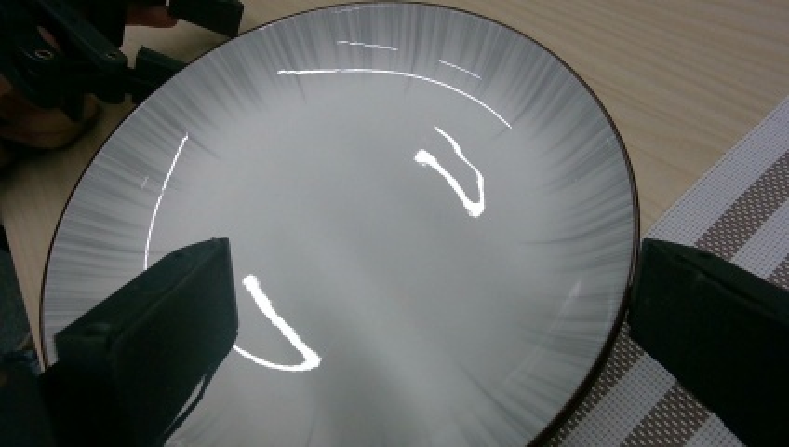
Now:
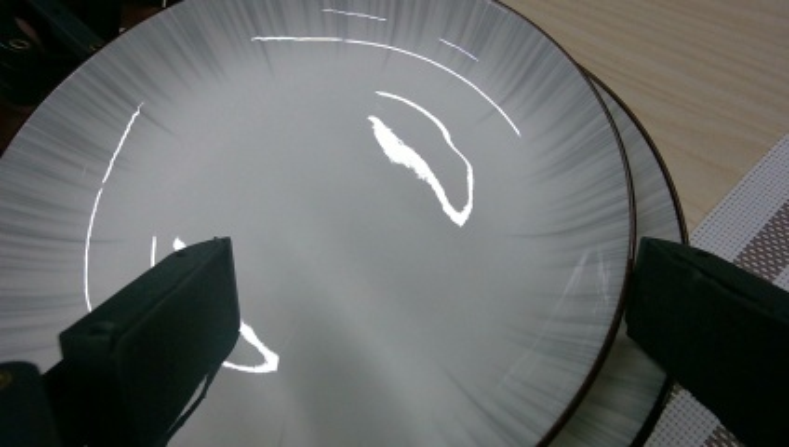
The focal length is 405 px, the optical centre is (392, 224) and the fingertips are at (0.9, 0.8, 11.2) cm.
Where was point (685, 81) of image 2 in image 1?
[654, 90]
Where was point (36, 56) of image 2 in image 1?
[58, 65]
